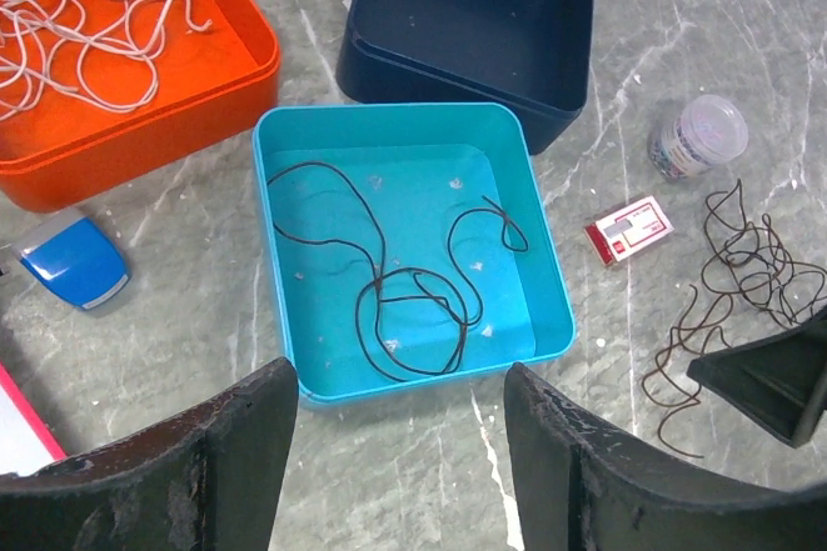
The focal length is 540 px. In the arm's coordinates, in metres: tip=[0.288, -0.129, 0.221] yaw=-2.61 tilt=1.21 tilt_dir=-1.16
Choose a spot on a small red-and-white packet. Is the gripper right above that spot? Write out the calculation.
Small red-and-white packet: pixel (634, 225)
Spot straight below the gripper: (311, 424)
Error right in the image: about 0.248 m
Error up in the image: about 0.166 m
Image right, in the arm's axes = (cos(yaw), sin(yaw)) = (cos(-2.61), sin(-2.61)) = (-0.862, -0.507)
Image up, in the arm's axes = (-sin(yaw), cos(yaw)) = (0.507, -0.862)
Move = error right * image right + error up * image up = 0.248 * (-0.862, -0.507) + 0.166 * (0.507, -0.862) = (-0.130, -0.269) m
Goal = tip + move = (0.288, -0.129) + (-0.130, -0.269) = (0.158, -0.398) m
Length of the move = sqrt((-0.130)^2 + (-0.269)^2) = 0.299 m
Lined up (within 0.02 m)? 0.299 >= 0.02, so no
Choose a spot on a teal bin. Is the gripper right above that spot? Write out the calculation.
Teal bin: pixel (432, 159)
Spot straight below the gripper: (311, 424)
Error right in the image: about 0.076 m
Error up in the image: about 0.201 m
Image right, in the arm's axes = (cos(yaw), sin(yaw)) = (cos(-2.61), sin(-2.61)) = (-0.862, -0.507)
Image up, in the arm's axes = (-sin(yaw), cos(yaw)) = (0.507, -0.862)
Move = error right * image right + error up * image up = 0.076 * (-0.862, -0.507) + 0.201 * (0.507, -0.862) = (0.036, -0.212) m
Goal = tip + move = (0.288, -0.129) + (0.036, -0.212) = (0.324, -0.341) m
Length of the move = sqrt(0.036^2 + (-0.212)^2) = 0.215 m
Lined up (within 0.02 m)? 0.215 >= 0.02, so no
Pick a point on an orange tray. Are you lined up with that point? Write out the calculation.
Orange tray: pixel (66, 149)
Spot straight below the gripper: (311, 424)
Error right in the image: about -0.148 m
Error up in the image: about 0.136 m
Image right, in the arm's axes = (cos(yaw), sin(yaw)) = (cos(-2.61), sin(-2.61)) = (-0.862, -0.507)
Image up, in the arm's axes = (-sin(yaw), cos(yaw)) = (0.507, -0.862)
Move = error right * image right + error up * image up = -0.148 * (-0.862, -0.507) + 0.136 * (0.507, -0.862) = (0.197, -0.042) m
Goal = tip + move = (0.288, -0.129) + (0.197, -0.042) = (0.485, -0.171) m
Length of the move = sqrt(0.197^2 + (-0.042)^2) = 0.201 m
Lined up (within 0.02 m)? 0.201 >= 0.02, so no
